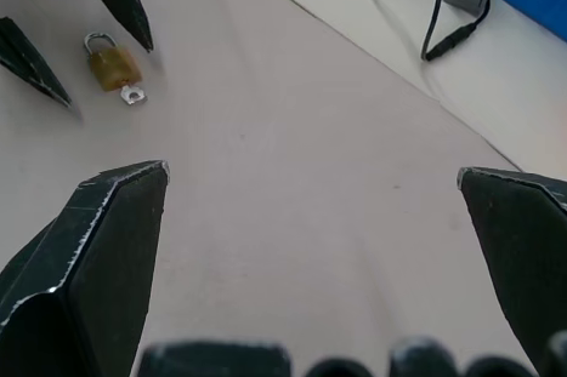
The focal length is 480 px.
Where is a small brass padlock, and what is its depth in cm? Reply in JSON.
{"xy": [114, 69], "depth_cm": 27.6}
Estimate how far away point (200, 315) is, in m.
0.22
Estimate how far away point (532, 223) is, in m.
0.08
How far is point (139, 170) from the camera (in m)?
0.09
